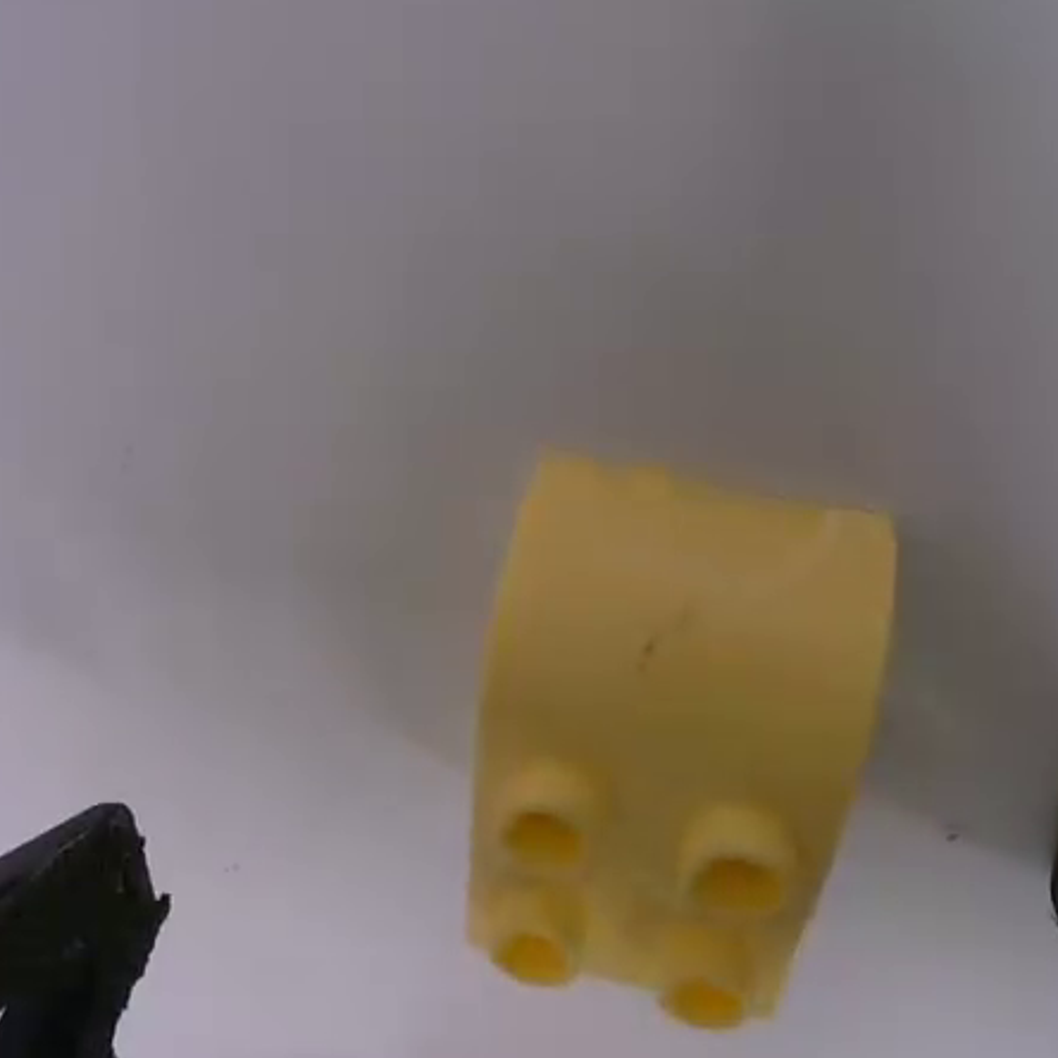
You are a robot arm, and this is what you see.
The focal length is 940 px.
The span of the yellow brick from edge to edge is 1.2 inches.
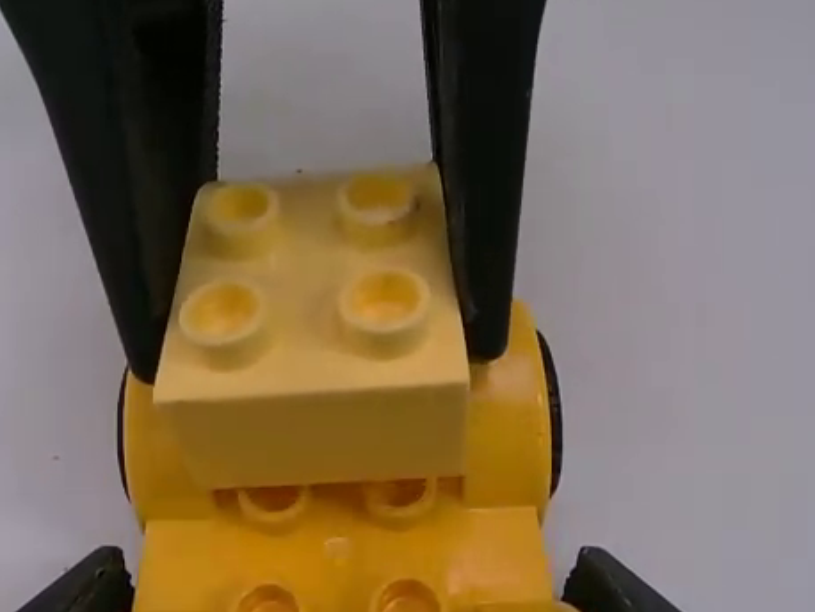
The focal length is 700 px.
The span of the pale block from edge to edge is 1.3 inches.
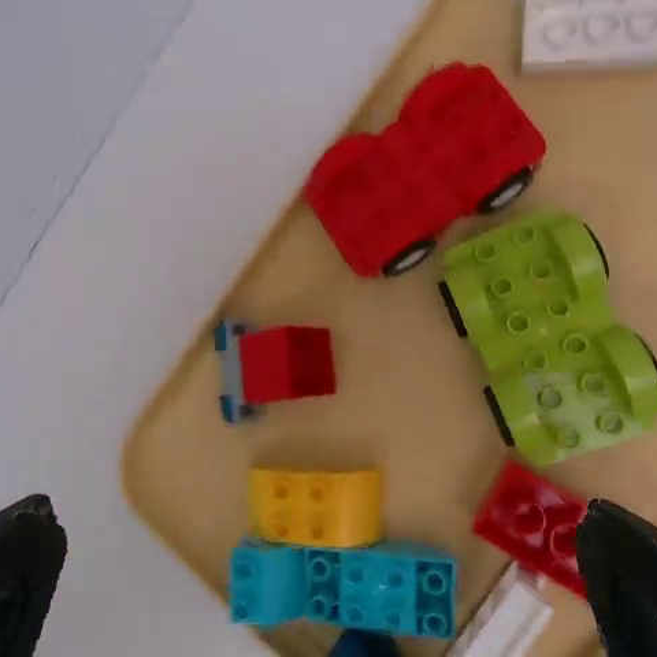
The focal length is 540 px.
The span of the yellow block @ (316, 508) from edge to edge is 1.3 inches.
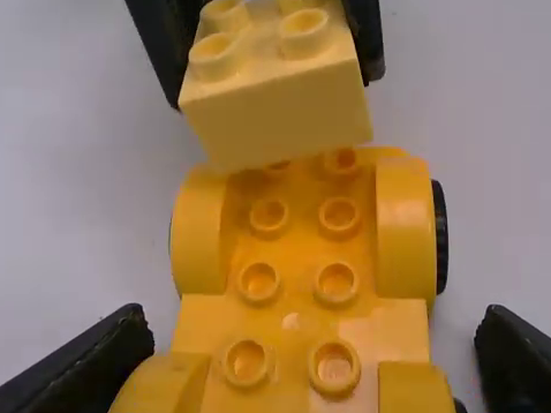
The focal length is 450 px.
The span of the block from edge to edge is 1.3 inches.
